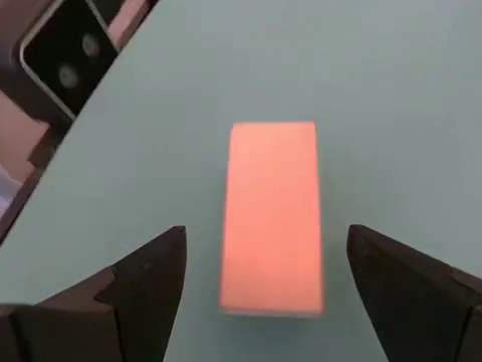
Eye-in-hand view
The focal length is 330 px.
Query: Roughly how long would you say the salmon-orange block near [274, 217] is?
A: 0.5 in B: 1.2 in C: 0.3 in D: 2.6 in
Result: D
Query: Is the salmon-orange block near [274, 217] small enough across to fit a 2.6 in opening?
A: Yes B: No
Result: A
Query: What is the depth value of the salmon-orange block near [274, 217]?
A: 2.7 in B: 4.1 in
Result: B
